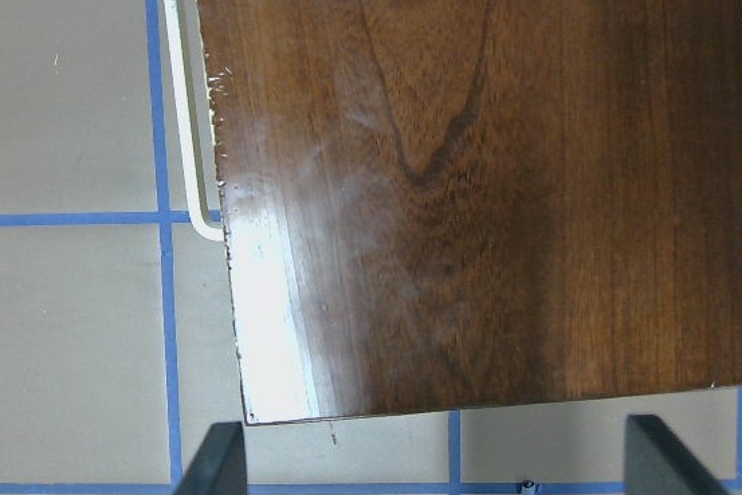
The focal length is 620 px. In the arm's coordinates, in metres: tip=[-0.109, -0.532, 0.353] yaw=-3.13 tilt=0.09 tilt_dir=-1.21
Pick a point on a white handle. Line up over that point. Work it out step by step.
White handle: at (179, 85)
Spot straight below the gripper: (419, 316)
Gap right in the picture: about -0.147 m
Gap up in the picture: about 0.134 m
Picture right, in the arm's axes = (cos(yaw), sin(yaw)) = (cos(-3.13), sin(-3.13)) = (-1.000, -0.012)
Picture up, in the arm's axes = (-sin(yaw), cos(yaw)) = (0.012, -1.000)
Move = gap right * picture right + gap up * picture up = -0.147 * (-1.000, -0.012) + 0.134 * (0.012, -1.000) = (0.149, -0.132) m
New position = tip + move = (-0.109, -0.532) + (0.149, -0.132) = (0.040, -0.664) m
Distance to move = sqrt(0.149^2 + (-0.132)^2) = 0.199 m
Lined up already (within 0.02 m)? 0.199 >= 0.02, so no
